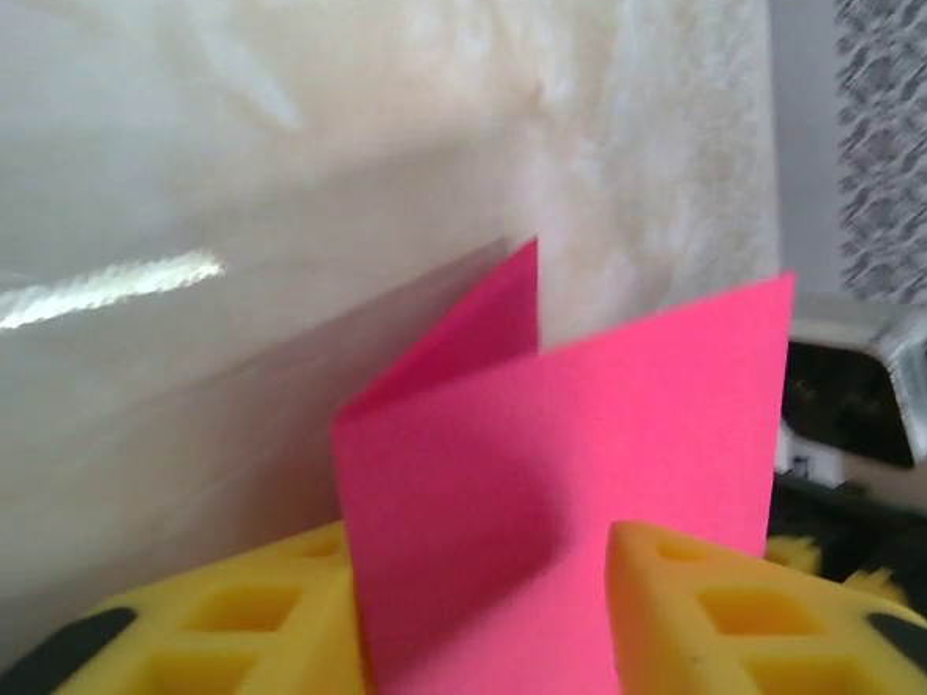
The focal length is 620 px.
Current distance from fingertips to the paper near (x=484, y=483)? Looks like 0.7 in.
